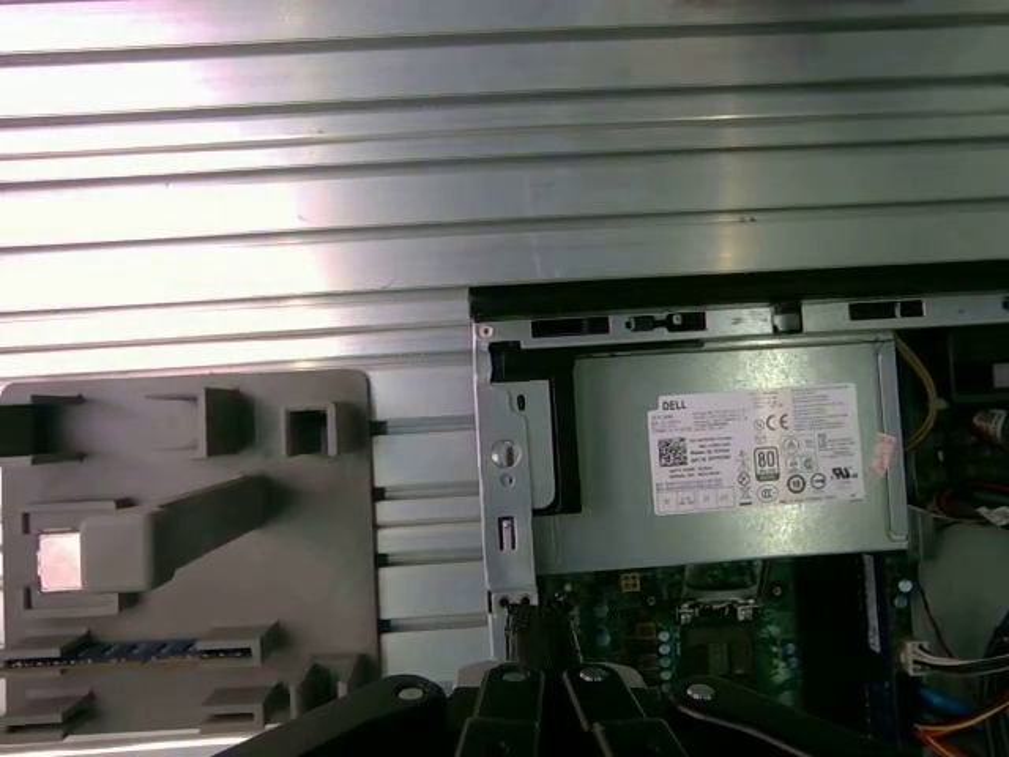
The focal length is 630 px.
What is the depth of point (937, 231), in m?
0.392
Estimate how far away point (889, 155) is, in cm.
39.3
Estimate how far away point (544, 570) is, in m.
0.221
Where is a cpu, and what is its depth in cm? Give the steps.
Position in the image: (62, 559)
Endpoints: (58, 532), (60, 590)
Size in pixels = √((60 − 58)² + (590 − 532)²) = 58 px
Physical size ≈ 3.3 cm
Depth = focal length × physical size / size in pixels = 630 × 3.3 / 58 = 35.8 cm
